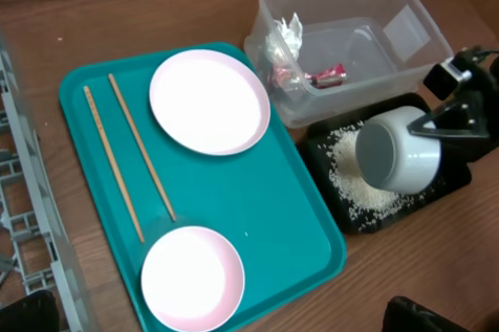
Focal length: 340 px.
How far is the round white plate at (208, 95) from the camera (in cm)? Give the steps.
Physical span ≈ 18.6 cm
Edges: (154, 74), (265, 130)
Apparent span = √((265 - 154)² + (130 - 74)²) = 124 px
Depth = focal length × physical span / apparent span = 340 × 18.6 / 124 = 51.0 cm
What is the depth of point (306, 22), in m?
0.612
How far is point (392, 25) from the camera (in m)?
0.639
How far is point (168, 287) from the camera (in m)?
0.400
